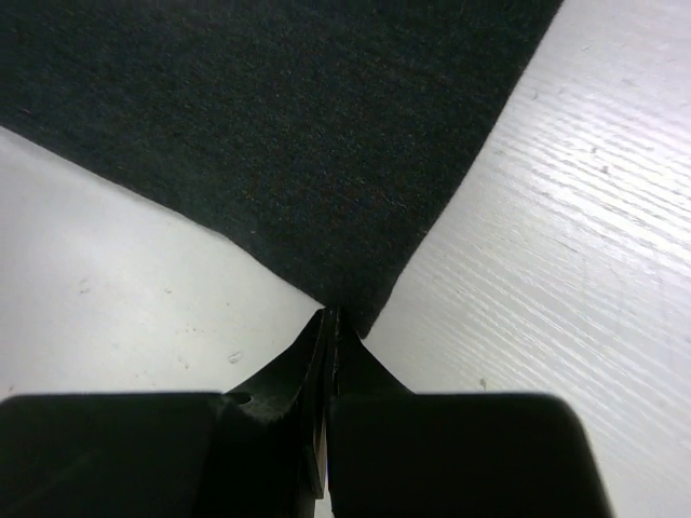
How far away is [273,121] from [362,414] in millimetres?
153

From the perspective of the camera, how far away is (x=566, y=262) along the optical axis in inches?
5.84

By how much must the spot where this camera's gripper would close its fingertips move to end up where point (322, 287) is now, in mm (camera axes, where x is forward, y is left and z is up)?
(18, 5, 9)

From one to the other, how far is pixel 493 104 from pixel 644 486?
0.458 ft

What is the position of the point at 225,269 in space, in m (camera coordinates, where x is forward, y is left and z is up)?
(0.186, 0.053, -0.003)

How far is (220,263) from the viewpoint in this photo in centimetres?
18.6

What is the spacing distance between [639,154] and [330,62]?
11.3 cm

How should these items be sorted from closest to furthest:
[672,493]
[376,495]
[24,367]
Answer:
[376,495]
[672,493]
[24,367]

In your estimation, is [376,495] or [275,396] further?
[275,396]

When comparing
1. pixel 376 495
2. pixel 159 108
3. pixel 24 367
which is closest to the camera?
pixel 376 495

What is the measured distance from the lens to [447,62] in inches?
5.87

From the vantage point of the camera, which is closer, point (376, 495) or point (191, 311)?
point (376, 495)

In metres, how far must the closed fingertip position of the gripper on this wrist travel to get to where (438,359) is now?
0.045

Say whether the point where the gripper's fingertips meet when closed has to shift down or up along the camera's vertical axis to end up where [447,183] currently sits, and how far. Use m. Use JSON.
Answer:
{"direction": "up", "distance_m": 0.047}

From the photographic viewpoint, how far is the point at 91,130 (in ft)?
0.627

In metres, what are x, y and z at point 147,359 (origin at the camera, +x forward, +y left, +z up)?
(0.196, 0.093, -0.045)

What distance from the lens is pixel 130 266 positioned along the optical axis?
199 mm

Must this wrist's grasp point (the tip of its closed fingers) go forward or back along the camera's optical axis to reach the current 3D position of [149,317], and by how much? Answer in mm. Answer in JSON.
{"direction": "forward", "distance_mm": 47}

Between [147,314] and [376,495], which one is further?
[147,314]

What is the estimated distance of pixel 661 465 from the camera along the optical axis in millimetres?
140

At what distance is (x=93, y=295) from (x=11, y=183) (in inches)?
3.04

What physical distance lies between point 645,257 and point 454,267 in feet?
0.206

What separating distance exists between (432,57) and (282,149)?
0.064 meters

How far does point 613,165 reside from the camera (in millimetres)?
144

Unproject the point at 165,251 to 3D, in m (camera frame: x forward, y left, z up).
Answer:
(0.194, 0.083, 0.005)

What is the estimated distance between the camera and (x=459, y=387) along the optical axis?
0.520 feet

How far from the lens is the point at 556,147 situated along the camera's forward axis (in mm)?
149
